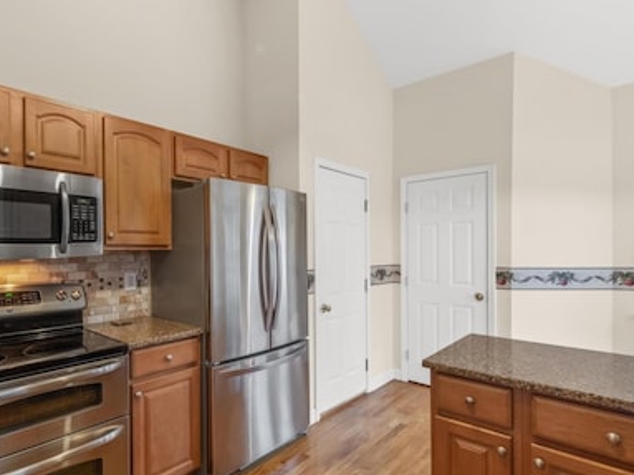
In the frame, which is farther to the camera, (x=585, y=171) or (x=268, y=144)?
(x=585, y=171)

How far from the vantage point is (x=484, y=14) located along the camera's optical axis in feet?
11.8

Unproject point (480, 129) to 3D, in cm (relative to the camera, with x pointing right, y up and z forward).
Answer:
(142, 97, 390)

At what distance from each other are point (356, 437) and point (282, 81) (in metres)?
2.74

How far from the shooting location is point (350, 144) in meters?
3.65

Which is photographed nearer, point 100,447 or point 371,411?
point 100,447

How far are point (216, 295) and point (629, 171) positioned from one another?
13.1 ft

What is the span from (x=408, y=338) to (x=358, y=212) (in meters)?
1.43

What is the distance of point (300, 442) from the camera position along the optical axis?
9.12 feet

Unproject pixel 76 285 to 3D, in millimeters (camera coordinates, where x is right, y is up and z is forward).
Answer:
(-1375, -275, 2037)

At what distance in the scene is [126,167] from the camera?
2.07 meters

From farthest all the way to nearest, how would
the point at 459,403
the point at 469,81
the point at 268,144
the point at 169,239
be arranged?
1. the point at 469,81
2. the point at 268,144
3. the point at 169,239
4. the point at 459,403

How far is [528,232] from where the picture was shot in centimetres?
381

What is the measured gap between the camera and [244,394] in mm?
2333

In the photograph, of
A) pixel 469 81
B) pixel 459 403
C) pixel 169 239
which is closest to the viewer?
pixel 459 403

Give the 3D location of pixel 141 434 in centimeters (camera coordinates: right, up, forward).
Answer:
(-89, -99, 184)

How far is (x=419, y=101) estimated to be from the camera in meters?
4.23

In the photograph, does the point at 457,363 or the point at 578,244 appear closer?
the point at 457,363

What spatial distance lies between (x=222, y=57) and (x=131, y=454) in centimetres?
296

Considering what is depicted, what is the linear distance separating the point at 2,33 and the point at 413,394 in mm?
4100

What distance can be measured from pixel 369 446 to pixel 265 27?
130 inches

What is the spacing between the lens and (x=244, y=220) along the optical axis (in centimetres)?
233

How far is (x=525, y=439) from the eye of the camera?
1.46 m
